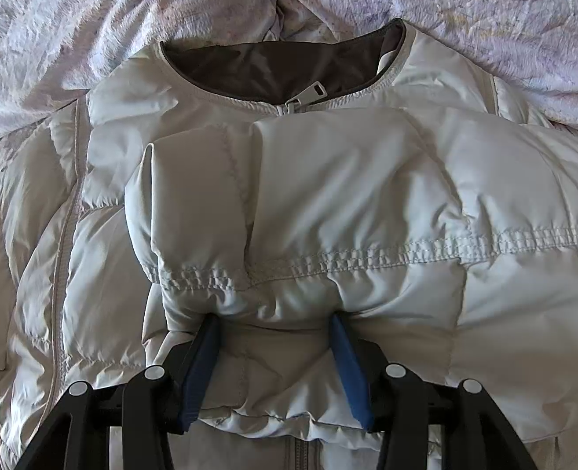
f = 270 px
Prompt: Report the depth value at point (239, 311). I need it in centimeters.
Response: ~10 centimeters

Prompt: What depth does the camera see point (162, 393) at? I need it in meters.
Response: ~0.06 meters

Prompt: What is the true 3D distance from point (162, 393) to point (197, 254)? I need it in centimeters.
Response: ~5 centimeters

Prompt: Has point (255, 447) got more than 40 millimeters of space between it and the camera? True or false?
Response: true

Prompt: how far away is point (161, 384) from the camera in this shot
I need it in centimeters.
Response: ~6 centimeters

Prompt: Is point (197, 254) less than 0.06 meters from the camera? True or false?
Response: false

